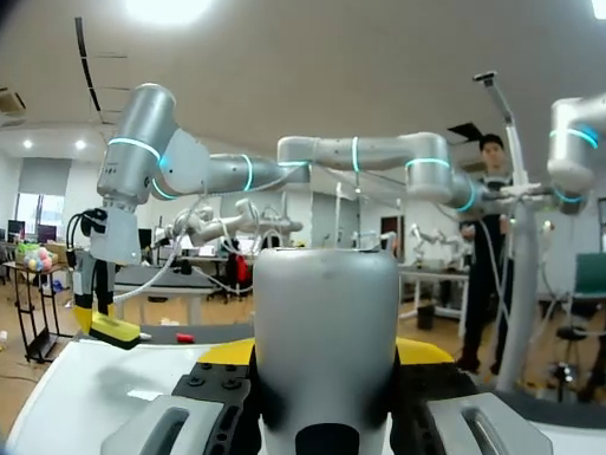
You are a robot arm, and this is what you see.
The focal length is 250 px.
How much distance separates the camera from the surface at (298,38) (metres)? 1.64 metres.
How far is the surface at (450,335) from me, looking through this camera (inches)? 91 inches.
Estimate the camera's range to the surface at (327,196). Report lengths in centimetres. 599 centimetres.
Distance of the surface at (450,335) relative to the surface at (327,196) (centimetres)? 431 centimetres.
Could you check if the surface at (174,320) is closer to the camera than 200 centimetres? No.
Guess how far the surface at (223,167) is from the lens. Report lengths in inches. 22 inches.
